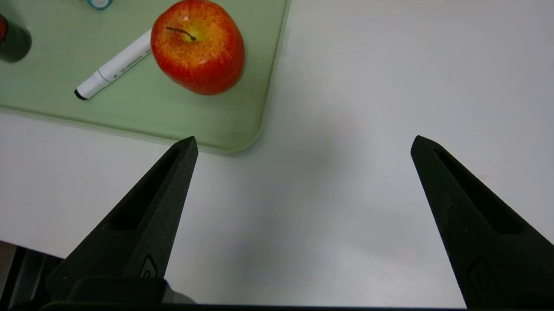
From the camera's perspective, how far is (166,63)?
9.01 inches

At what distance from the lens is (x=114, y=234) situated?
0.070m

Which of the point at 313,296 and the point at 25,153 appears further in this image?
the point at 25,153

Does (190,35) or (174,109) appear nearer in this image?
(190,35)

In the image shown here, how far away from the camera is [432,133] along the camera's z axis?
0.257 meters

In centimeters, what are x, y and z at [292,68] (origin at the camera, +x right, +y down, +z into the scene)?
(1.4, -9.0, 28.5)

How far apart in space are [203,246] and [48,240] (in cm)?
17.8

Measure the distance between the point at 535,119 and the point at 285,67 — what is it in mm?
231

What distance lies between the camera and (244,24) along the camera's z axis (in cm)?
29.6

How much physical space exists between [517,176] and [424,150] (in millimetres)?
203

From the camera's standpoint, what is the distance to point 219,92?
27.0cm

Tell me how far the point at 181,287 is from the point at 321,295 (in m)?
0.136

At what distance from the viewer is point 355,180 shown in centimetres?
26.2

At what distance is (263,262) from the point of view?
0.264 meters

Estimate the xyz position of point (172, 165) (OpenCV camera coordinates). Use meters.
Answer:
(-0.038, 0.003, 0.099)

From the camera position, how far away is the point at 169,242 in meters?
0.089

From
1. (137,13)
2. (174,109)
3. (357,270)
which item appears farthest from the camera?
(137,13)

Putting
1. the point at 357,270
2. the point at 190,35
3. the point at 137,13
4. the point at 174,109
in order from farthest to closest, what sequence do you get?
the point at 137,13 → the point at 174,109 → the point at 357,270 → the point at 190,35

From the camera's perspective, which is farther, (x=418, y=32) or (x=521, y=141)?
(x=418, y=32)

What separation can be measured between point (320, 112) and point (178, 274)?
8.32 inches

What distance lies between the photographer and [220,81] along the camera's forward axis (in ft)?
0.811

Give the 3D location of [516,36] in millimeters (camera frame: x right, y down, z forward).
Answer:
(220, -112, 257)

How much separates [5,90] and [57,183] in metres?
0.138
